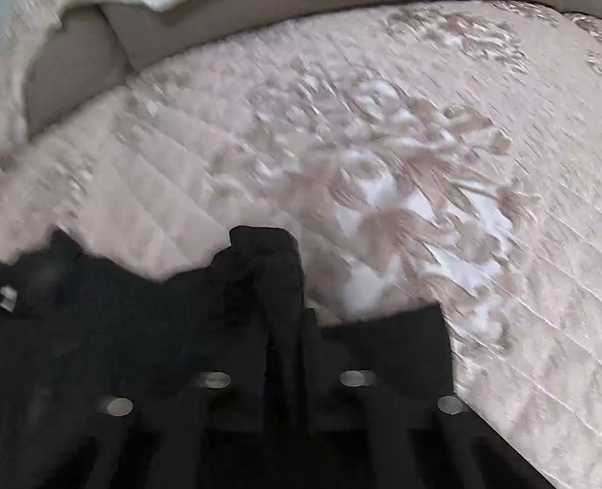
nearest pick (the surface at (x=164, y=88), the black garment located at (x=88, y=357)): the black garment located at (x=88, y=357)
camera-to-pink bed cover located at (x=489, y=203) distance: 15.0cm
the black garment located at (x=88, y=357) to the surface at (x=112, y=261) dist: 7.4cm
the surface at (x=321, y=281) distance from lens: 15.5cm
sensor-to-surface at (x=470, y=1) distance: 27.8cm
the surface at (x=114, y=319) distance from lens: 16.5cm
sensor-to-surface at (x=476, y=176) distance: 16.0cm
